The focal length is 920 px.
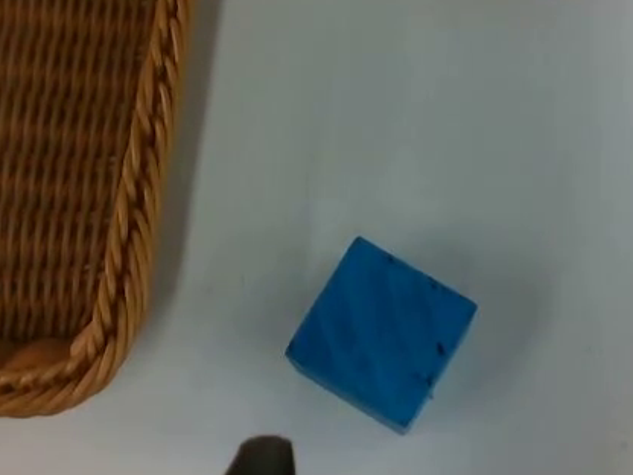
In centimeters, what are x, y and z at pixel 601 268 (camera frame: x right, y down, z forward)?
(11.3, 1.2, 36.6)

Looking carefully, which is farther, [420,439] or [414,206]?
[414,206]

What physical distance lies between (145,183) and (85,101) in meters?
0.085

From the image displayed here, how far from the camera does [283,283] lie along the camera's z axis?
37.5 cm

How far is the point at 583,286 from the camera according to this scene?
365 millimetres

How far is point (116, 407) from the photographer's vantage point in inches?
14.43

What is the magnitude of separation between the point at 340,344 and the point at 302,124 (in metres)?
0.115

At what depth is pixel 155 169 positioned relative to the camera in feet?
1.070

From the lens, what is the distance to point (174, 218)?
386 mm

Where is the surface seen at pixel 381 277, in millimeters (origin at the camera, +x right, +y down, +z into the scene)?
(23, 14, 323)

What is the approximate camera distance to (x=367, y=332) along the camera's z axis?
1.045 ft

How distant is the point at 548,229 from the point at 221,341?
0.139 meters

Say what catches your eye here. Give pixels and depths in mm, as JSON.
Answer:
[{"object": "blue cube", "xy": [382, 335], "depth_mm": 318}]

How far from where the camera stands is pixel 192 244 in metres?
0.383

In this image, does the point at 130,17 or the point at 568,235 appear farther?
the point at 130,17

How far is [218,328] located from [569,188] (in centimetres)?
15.3

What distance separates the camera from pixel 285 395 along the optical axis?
36.3 centimetres

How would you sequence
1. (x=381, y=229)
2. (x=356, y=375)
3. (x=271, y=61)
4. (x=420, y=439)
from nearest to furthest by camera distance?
(x=356, y=375), (x=420, y=439), (x=381, y=229), (x=271, y=61)
